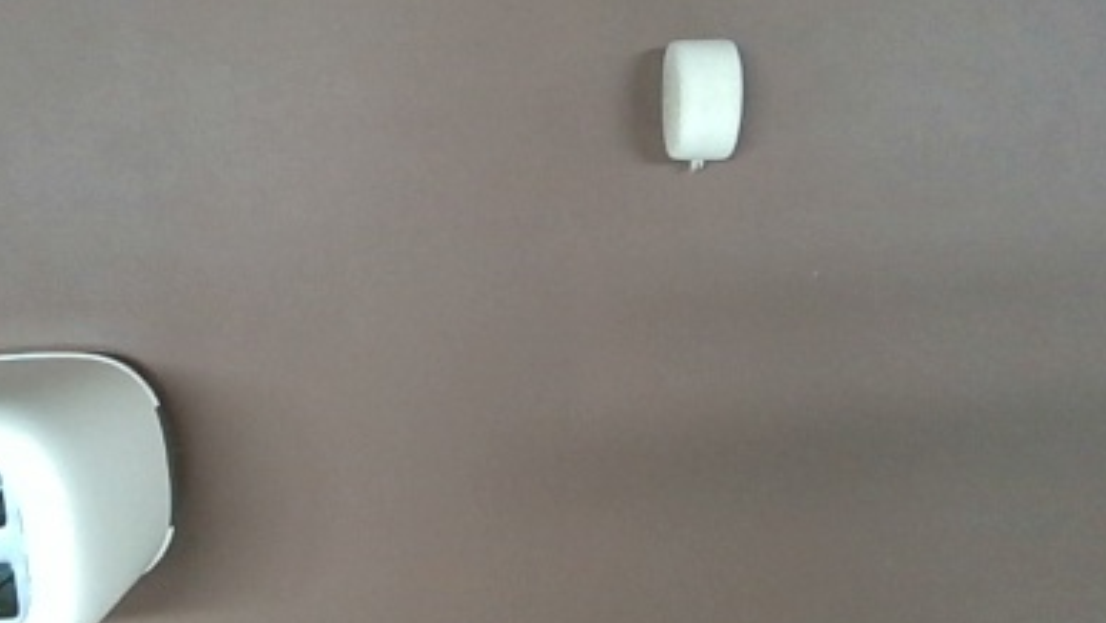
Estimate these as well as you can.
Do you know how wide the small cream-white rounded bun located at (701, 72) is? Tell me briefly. It's about 3.9 cm across.
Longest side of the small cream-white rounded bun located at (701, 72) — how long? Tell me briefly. Approximately 6.1 cm.
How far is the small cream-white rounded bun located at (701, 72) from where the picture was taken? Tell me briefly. I'd say 56.5 cm.
